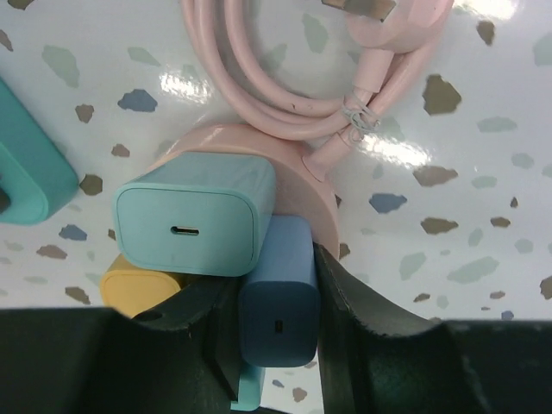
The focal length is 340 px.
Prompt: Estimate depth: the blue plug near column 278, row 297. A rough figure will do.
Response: 10 centimeters

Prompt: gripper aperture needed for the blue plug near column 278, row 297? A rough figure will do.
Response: 2 centimeters

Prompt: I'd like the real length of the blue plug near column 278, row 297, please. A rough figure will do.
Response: 6 centimeters

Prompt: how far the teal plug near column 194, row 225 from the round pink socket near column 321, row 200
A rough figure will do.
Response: 6 centimeters

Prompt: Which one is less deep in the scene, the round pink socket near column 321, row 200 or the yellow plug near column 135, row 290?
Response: the yellow plug

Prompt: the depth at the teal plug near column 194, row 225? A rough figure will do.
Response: 10 centimeters

